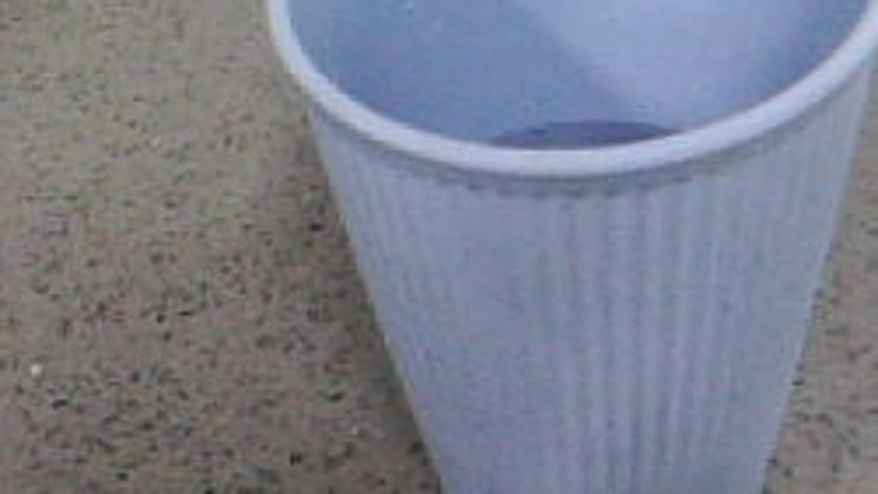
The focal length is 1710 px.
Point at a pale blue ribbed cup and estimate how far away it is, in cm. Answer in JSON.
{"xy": [575, 29], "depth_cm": 27.4}
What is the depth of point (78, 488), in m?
0.315
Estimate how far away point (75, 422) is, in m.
0.327
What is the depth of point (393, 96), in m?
0.274
